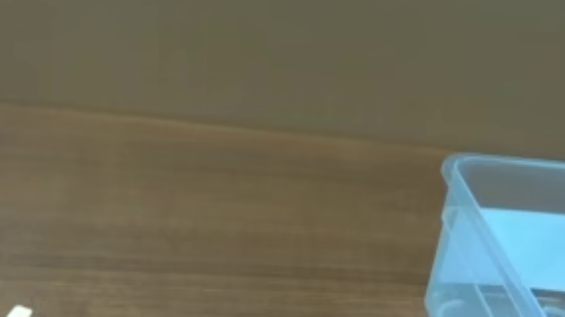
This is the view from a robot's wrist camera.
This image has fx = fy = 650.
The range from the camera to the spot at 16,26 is 58.1 cm.
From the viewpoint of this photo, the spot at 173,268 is 41.0 cm away.
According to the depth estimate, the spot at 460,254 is 34.5 cm from the camera.
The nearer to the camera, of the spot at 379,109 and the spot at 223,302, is the spot at 223,302.
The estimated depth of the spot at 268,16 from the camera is 58.1 cm.
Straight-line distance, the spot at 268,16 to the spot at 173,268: 26.6 cm.
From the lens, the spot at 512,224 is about 39.9 cm away.
